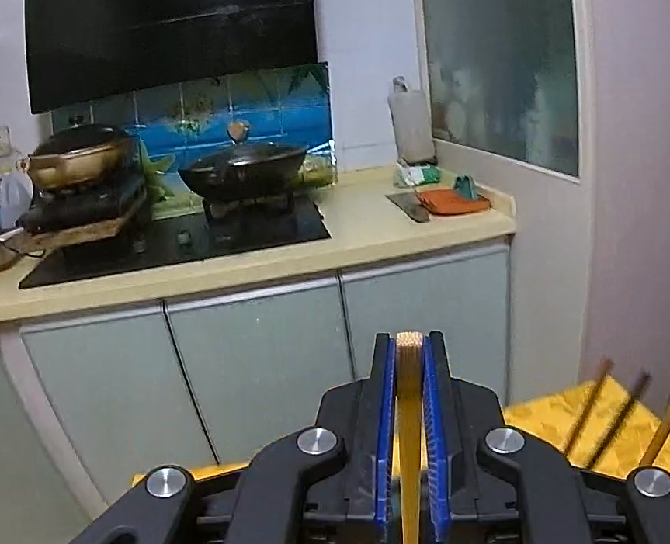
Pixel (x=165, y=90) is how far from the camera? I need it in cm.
Close to 128.1 centimeters.
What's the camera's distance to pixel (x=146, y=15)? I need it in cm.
Somewhere near 108.0 centimeters.
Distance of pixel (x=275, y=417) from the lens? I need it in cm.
106.0 centimeters, roughly.
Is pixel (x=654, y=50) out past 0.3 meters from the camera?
Yes
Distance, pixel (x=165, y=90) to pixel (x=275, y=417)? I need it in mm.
roughly 954 millimeters
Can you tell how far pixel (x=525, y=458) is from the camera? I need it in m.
Approximately 0.071 meters.
